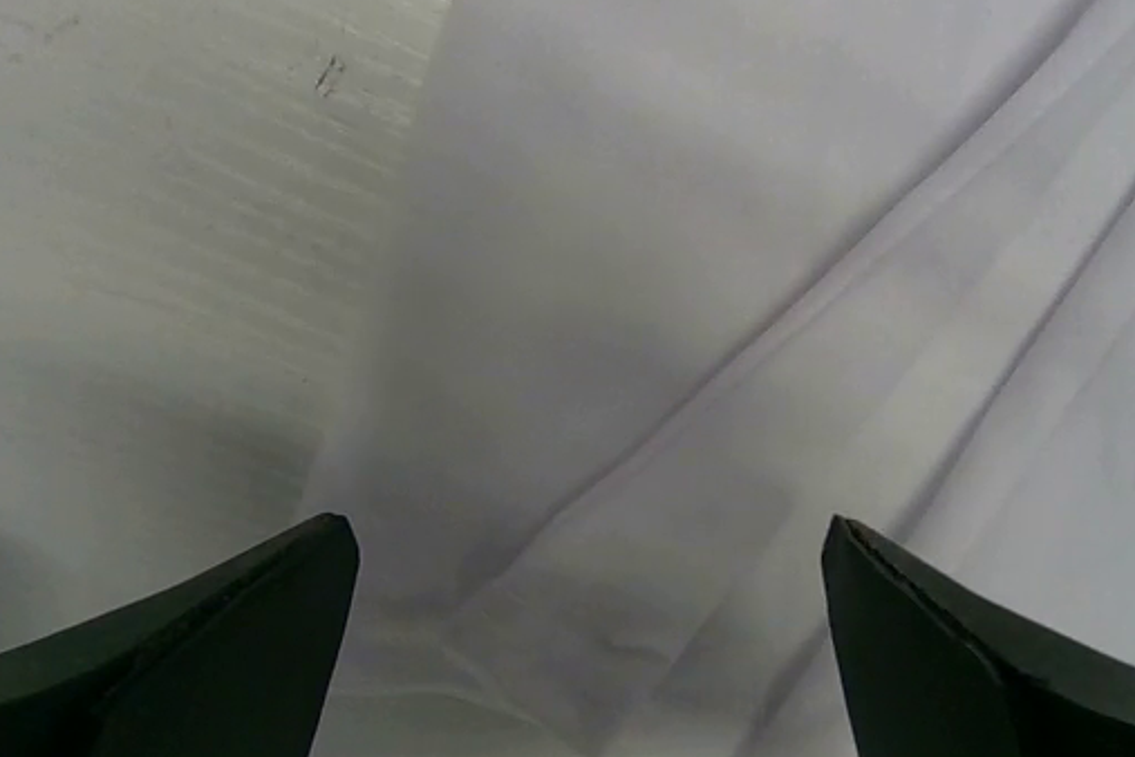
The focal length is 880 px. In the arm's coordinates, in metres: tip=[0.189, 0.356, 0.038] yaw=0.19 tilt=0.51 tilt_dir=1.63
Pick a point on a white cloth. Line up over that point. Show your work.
White cloth: at (641, 363)
Going straight down, the gripper lands at: (584, 480)
Offset right in the picture: about 0.011 m
Offset up in the picture: about 0.023 m
Picture right, in the arm's axes = (cos(yaw), sin(yaw)) = (cos(0.19), sin(0.19)) = (0.982, 0.189)
Picture up, in the arm's axes = (-sin(yaw), cos(yaw)) = (-0.189, 0.982)
Move = offset right * picture right + offset up * picture up = 0.011 * (0.982, 0.189) + 0.023 * (-0.189, 0.982) = (0.006, 0.025) m
Target = tip + move = (0.189, 0.356) + (0.006, 0.025) = (0.195, 0.381) m
Length of the move = sqrt(0.006^2 + 0.025^2) = 0.026 m
Lined up before moving (within 0.02 m)? 0.026 >= 0.02, so no
